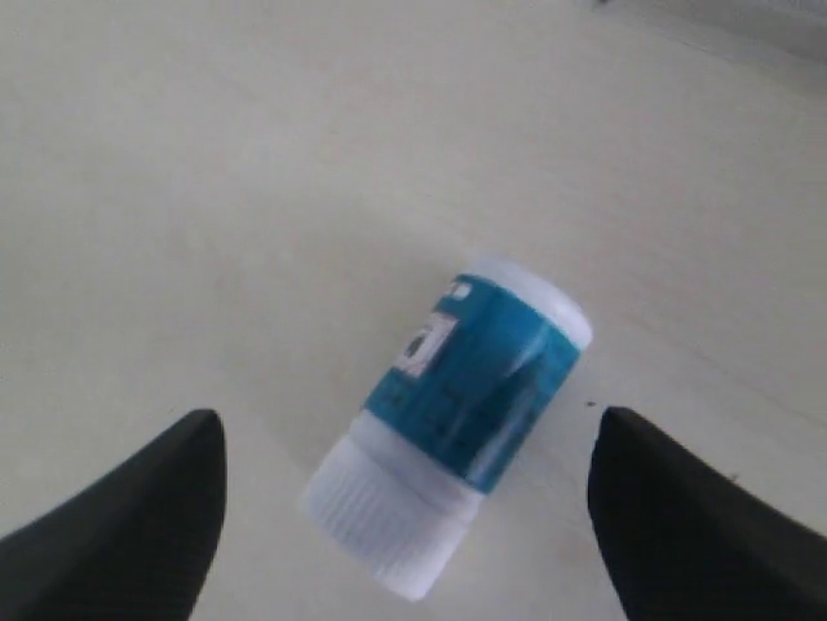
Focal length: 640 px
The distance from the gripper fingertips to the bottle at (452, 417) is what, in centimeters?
1.7 cm
